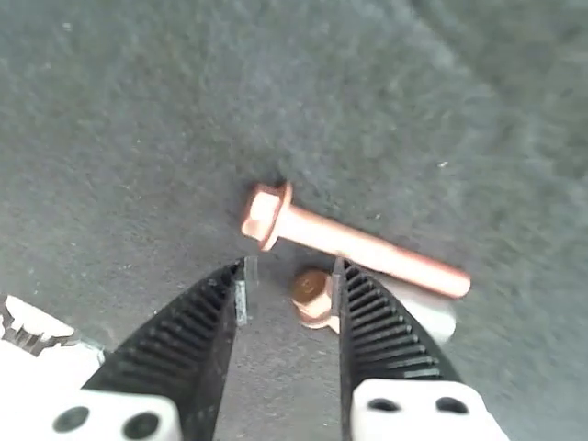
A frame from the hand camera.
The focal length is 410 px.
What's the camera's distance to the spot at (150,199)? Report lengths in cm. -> 15.0
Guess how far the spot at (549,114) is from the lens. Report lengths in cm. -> 10.9
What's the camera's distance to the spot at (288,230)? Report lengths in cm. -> 13.1
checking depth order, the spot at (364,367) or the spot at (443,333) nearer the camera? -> spot at (364,367)
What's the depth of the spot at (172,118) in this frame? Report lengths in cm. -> 13.1
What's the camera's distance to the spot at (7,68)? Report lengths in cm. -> 13.3
